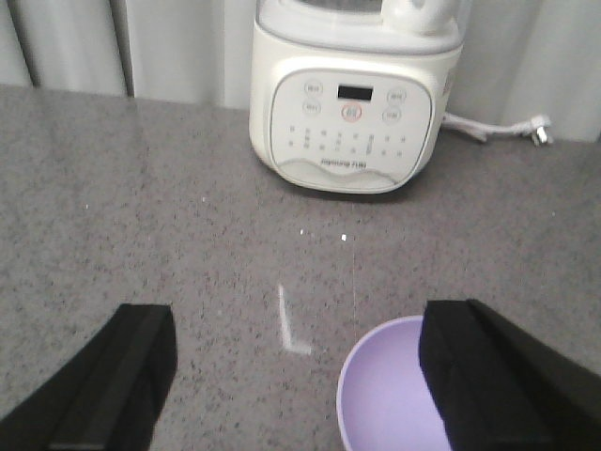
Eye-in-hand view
I want to know how far the surface at (423, 354) is from the camera. Use millimeters. ~108 mm
What's the z-distance of the surface at (256, 320) from the camera, in millimeters? ~383 mm
What is the depth value of the surface at (29, 393), in millimeters? ~320 mm
